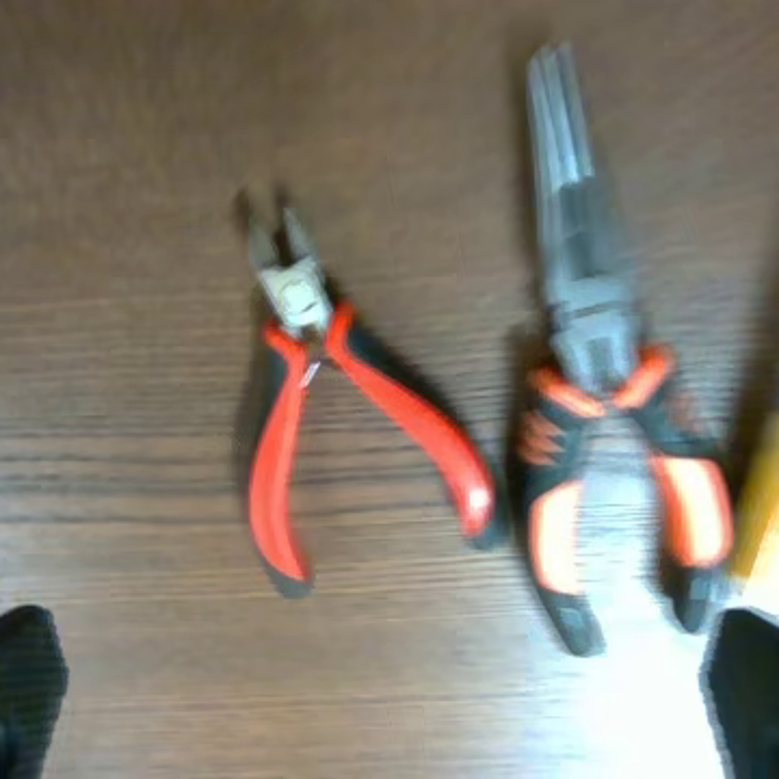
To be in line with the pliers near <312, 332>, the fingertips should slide 1.8 cm left.
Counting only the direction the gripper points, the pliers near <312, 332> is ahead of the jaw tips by 9.8 cm.
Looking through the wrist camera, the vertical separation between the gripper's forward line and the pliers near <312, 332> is 0.9 cm up.
